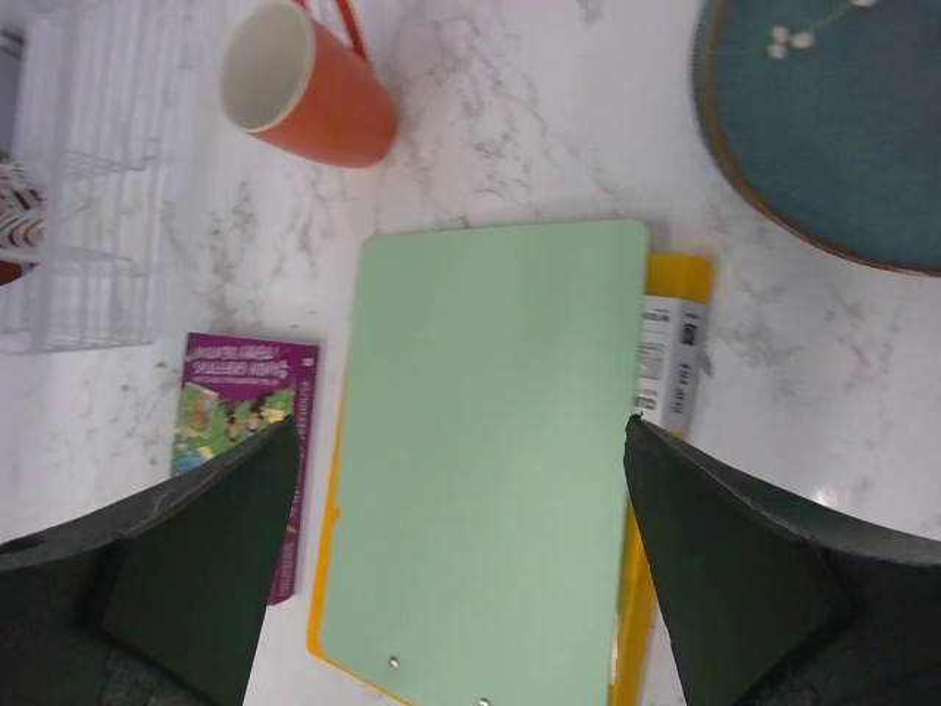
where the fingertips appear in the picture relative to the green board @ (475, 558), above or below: above
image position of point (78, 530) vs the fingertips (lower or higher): lower
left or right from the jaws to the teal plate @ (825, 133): right
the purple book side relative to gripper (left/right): left
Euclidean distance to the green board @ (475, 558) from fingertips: 23 centimetres
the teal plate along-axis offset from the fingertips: 17 centimetres
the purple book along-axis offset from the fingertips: 19 centimetres
